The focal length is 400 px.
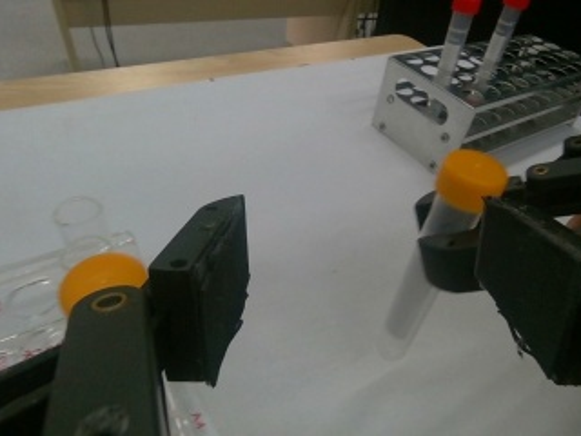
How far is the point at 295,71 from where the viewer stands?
48.1cm

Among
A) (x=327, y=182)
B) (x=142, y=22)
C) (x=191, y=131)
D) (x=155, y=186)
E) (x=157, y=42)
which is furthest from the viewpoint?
(x=157, y=42)

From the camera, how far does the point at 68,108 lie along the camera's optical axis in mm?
378

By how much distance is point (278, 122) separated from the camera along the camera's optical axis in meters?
0.394

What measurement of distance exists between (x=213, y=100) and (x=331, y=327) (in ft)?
0.911

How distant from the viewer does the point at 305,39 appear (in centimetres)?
217.2

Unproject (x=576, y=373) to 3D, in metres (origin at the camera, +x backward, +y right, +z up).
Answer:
(-0.067, 0.052, -0.028)

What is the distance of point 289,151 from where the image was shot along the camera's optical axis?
14.19 inches

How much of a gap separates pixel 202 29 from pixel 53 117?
224.6 centimetres

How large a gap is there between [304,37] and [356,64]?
1853 mm

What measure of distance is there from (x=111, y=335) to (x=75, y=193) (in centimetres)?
27.1

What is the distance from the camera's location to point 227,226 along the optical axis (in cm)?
8.8

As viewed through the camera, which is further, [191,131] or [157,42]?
[157,42]

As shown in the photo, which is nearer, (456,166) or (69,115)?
(456,166)

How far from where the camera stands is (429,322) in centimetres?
24.1

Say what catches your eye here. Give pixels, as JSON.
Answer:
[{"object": "clear plastic rack", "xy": [19, 302]}]

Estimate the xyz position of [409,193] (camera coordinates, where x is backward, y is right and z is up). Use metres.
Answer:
(-0.331, 0.102, 0.021)

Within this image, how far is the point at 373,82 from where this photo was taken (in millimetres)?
481
